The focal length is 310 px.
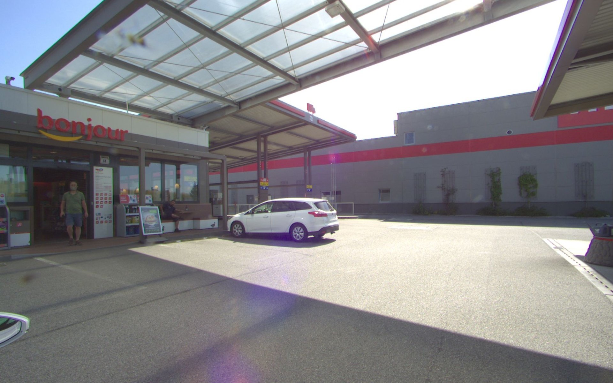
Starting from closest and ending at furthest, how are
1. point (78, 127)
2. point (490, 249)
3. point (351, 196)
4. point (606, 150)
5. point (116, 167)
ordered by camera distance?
point (78, 127) → point (490, 249) → point (116, 167) → point (606, 150) → point (351, 196)

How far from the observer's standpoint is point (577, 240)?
1175 centimetres

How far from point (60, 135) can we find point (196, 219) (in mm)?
6283

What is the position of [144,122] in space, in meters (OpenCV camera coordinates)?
(-6.30, -2.79, 12.13)

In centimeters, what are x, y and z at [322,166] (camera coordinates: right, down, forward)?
(163, -320, 3347)

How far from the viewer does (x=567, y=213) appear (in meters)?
22.7

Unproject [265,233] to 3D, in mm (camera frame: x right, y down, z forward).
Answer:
(-1493, 1256, 11397)

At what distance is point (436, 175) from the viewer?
27480mm

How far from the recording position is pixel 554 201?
23.2 m

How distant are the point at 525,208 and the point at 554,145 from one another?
16.1 feet

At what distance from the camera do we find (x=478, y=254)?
860 centimetres

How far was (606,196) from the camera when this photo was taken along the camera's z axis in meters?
21.7

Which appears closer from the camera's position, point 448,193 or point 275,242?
point 275,242

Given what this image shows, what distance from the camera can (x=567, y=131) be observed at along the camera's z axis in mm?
22801

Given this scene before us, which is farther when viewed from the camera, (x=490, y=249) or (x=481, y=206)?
(x=481, y=206)

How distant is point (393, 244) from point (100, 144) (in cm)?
1048

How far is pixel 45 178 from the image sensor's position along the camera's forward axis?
53.1 ft

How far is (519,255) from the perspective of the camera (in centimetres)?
847

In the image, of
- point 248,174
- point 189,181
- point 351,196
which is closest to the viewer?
point 189,181

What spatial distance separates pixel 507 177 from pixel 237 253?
2417 centimetres

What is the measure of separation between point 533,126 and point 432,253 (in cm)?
2147

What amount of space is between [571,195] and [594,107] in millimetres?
14690
